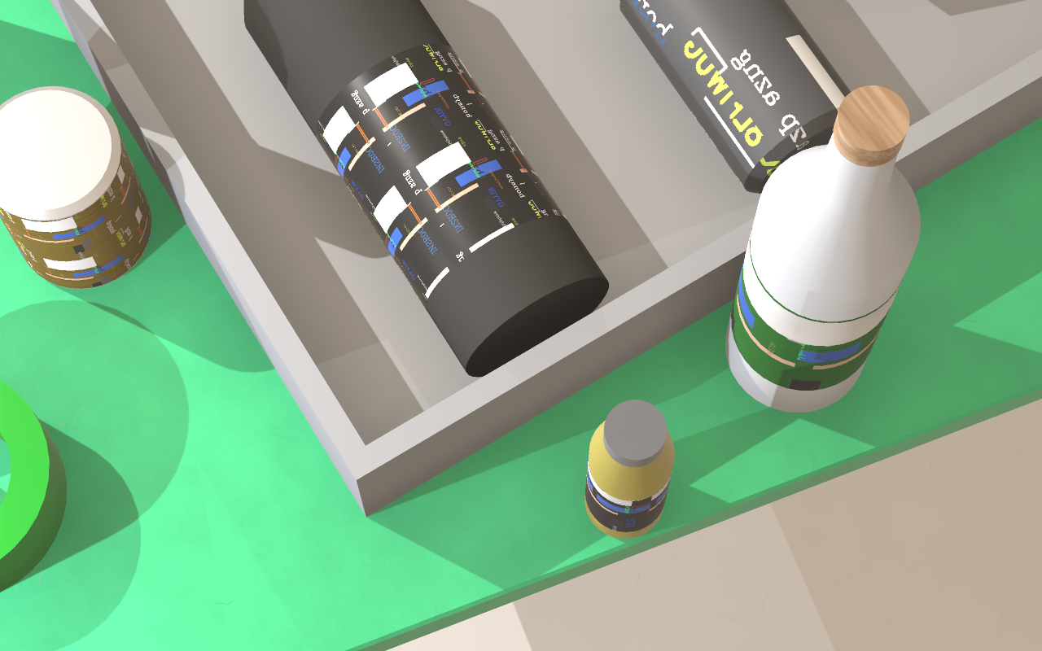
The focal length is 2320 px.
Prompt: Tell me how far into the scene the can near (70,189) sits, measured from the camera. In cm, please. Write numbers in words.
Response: One hundred seventeen centimetres.

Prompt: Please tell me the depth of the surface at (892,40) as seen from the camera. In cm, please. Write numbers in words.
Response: One hundred thirty-one centimetres.

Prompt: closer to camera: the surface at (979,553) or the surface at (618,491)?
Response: The surface at (618,491).

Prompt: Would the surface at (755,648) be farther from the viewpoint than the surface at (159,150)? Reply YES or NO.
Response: YES.

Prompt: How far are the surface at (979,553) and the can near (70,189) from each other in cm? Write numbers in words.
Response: One hundred fifteen centimetres.

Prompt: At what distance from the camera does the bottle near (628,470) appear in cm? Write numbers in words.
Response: One hundred twelve centimetres.

